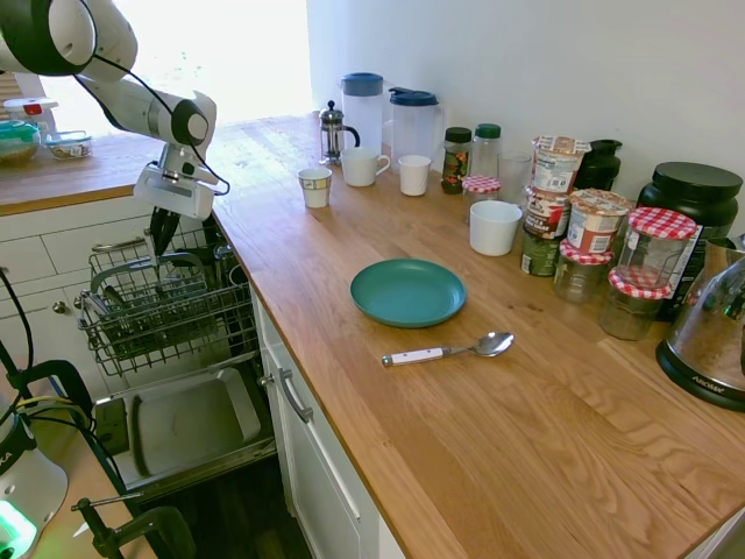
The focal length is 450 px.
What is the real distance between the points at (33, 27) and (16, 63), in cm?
5.8
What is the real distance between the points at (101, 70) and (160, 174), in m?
0.34
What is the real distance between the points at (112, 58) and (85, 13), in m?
0.16
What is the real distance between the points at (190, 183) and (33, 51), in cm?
46.1
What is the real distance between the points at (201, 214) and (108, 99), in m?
0.26
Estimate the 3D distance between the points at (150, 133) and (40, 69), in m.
0.39
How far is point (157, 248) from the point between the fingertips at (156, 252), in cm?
2.0
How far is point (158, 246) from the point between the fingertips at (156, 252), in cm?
2.4
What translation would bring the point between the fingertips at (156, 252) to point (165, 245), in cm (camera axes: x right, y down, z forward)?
2.2, -1.5, -0.3
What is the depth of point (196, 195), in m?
0.92
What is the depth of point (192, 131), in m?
0.88
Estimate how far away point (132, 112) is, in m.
0.84
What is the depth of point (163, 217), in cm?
97.4
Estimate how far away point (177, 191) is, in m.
0.95
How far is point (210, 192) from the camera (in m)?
0.94
